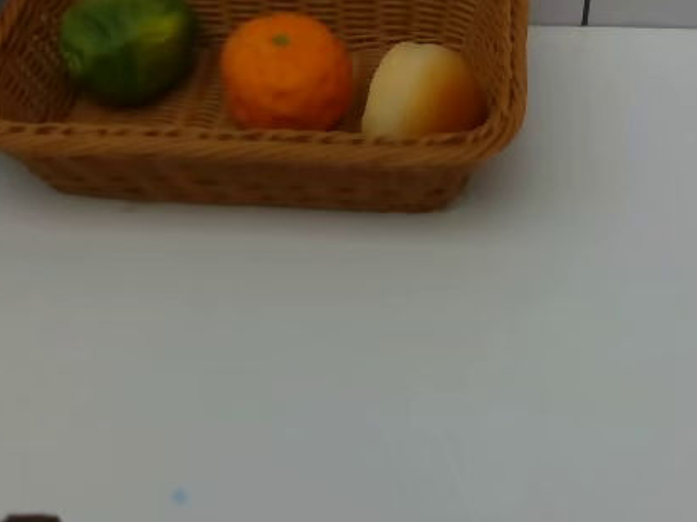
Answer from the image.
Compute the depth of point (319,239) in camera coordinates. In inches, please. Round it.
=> The camera is 21 in from point (319,239).
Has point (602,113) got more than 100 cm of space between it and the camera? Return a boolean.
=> False
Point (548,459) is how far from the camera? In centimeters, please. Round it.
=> 43 cm.
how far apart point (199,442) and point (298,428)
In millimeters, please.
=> They're about 45 mm apart.
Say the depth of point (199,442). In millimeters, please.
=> Estimated at 455 mm.
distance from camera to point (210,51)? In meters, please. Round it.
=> 0.65 m from the camera.
